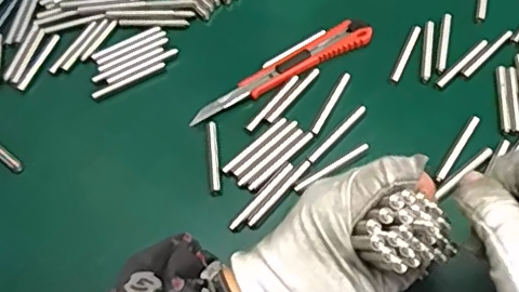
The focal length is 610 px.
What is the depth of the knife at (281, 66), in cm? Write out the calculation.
Edges: (191, 120), (372, 31)
Physical size across the view ≈ 15.4 cm
Size in pixels = √((372 − 191)² + (120 − 31)²) = 202 px
Distance = focal length × physical size / size in pixels = 610 × 15.4 / 202 = 46.5 cm
